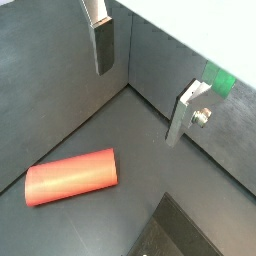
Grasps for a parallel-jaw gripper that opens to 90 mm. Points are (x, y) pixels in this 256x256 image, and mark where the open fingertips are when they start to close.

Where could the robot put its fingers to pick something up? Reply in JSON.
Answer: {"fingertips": [[73, 209], [76, 154]]}

